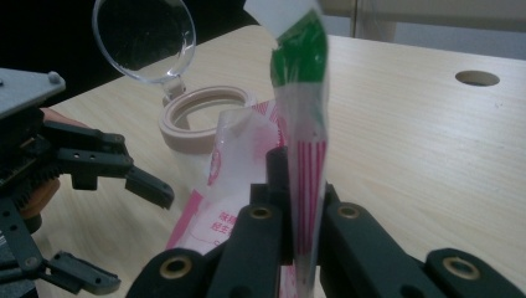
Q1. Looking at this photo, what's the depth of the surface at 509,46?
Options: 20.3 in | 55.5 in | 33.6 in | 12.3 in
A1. 55.5 in

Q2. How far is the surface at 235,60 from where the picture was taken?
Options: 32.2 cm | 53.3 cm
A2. 53.3 cm

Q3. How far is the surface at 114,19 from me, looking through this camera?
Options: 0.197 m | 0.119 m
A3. 0.197 m

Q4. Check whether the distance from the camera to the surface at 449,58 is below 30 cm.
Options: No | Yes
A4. No

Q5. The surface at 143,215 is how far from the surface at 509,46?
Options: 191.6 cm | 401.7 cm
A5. 191.6 cm

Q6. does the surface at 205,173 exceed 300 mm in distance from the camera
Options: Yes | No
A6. No

